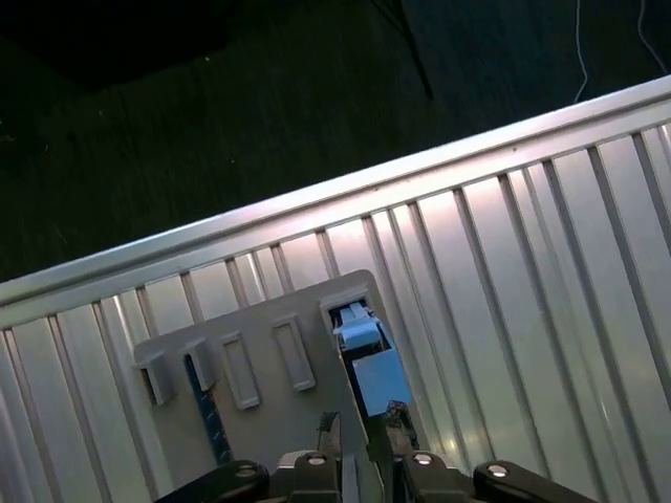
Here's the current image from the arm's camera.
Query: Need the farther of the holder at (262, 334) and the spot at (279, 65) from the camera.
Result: the spot at (279, 65)
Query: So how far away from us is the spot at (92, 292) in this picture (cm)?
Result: about 34.4 centimeters
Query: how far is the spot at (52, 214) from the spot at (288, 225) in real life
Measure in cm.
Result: about 111.0 centimeters
